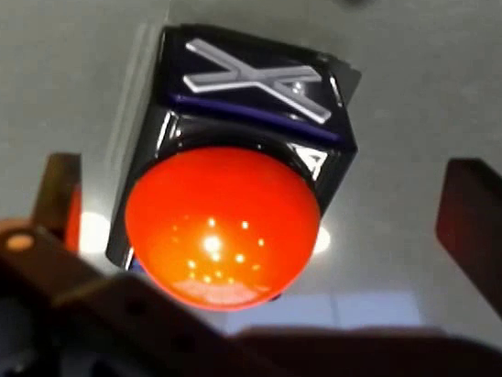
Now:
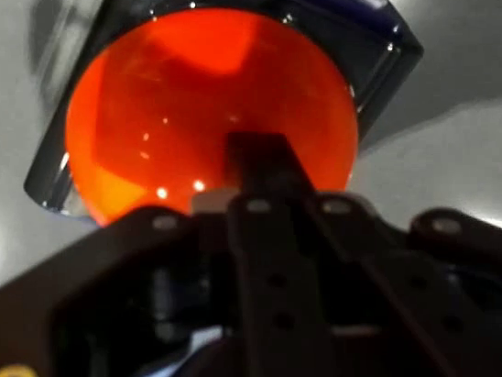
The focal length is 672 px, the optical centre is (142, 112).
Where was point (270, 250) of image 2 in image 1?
on the gripper
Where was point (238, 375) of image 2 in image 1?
on the gripper
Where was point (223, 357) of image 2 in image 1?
on the gripper
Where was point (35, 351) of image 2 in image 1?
on the gripper
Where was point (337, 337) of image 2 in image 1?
on the gripper
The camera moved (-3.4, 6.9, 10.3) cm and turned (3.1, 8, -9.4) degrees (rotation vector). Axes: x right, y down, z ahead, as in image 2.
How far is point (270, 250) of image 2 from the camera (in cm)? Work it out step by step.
Match in image 1: it moves with the camera, so can't triangulate
Estimated depth ≈ 10.6 cm
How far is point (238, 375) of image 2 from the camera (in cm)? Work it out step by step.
Match in image 1: it moves with the camera, so can't triangulate
Estimated depth ≈ 8.6 cm
